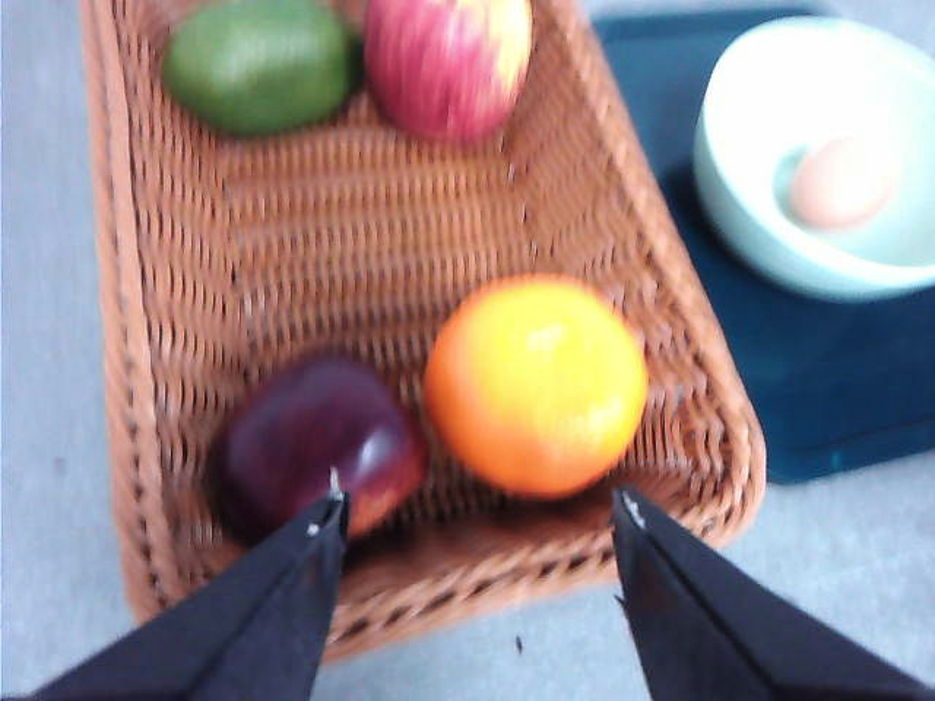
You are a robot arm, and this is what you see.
Width across the orange near (536, 368), please. No need to be exact.
7 cm
Work out how far the dark red fruit near (326, 415) is from the camera's viewpoint. No need to be exact.
20 cm
How far is the orange near (536, 368) from me, looking through this camera? No need to be exact.
21 cm
Any idea how far the orange near (536, 368) is from the basket near (342, 234)? No need to be exact.
12 cm
The egg near (845, 178) is how far from the camera? No need to be exact.
34 cm
